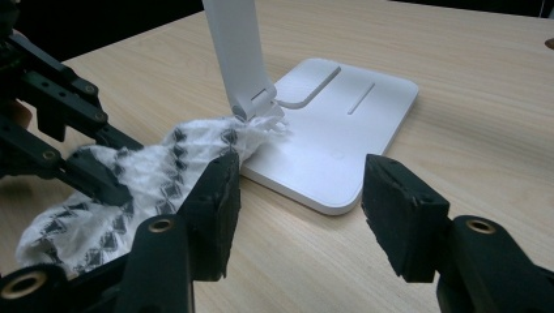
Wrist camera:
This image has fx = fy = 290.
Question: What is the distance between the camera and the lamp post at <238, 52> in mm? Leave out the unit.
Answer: 184

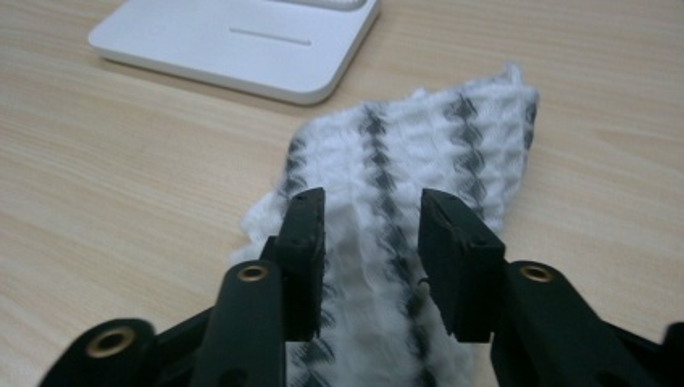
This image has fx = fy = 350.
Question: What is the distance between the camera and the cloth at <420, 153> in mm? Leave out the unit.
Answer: 109

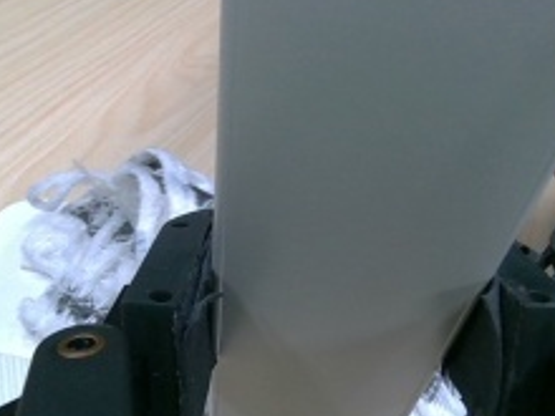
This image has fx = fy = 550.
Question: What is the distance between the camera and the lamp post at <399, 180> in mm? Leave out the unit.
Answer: 69

